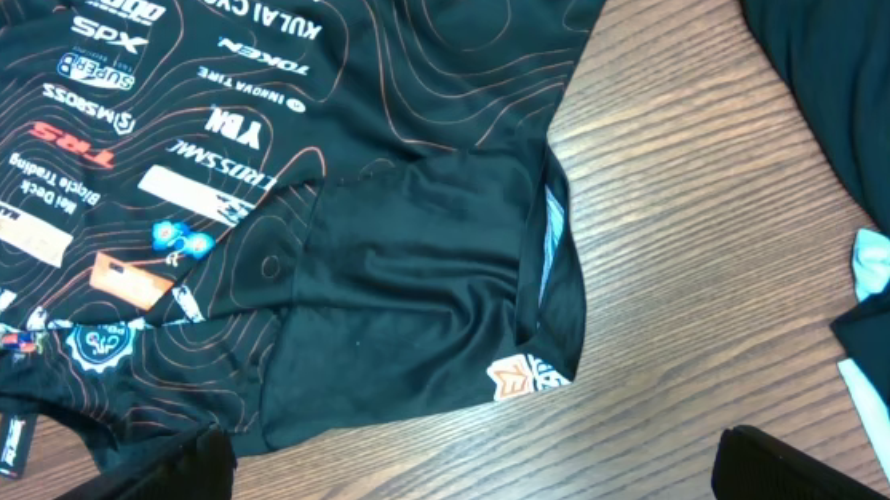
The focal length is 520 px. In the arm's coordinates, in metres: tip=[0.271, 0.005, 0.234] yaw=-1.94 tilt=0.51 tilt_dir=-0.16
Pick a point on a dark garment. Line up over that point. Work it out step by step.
Dark garment: at (862, 120)
Going straight down, the gripper lands at: (519, 342)
Error right in the image ≈ 0.199 m
Error up in the image ≈ 0.132 m
Image right, in the arm's axes = (cos(yaw), sin(yaw)) = (cos(-1.94), sin(-1.94)) = (-0.361, -0.933)
Image up, in the arm's axes = (-sin(yaw), cos(yaw)) = (0.933, -0.361)
Move = error right * image right + error up * image up = 0.199 * (-0.361, -0.933) + 0.132 * (0.933, -0.361) = (0.051, -0.233) m
New position = tip + move = (0.271, 0.005) + (0.051, -0.233) = (0.322, -0.228) m
Distance to move = sqrt(0.051^2 + (-0.233)^2) = 0.239 m
Already lined up (within 0.02 m)? 0.239 >= 0.02, so no
